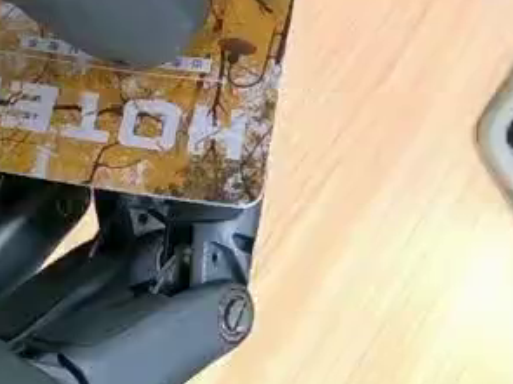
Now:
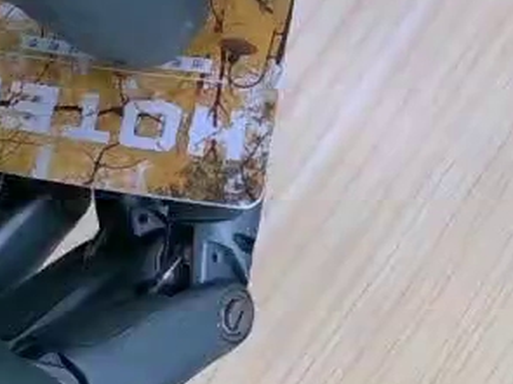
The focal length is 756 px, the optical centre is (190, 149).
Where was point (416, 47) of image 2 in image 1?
out of view
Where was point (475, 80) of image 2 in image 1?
out of view
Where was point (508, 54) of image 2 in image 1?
out of view
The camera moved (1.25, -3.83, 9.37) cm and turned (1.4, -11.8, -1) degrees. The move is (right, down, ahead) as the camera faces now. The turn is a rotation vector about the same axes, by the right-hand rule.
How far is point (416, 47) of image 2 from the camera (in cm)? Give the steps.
Match in image 1: out of view, so can't triangulate
Depth ≈ 22.0 cm
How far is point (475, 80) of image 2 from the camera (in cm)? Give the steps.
Match in image 1: out of view, so can't triangulate
Depth ≈ 22.8 cm
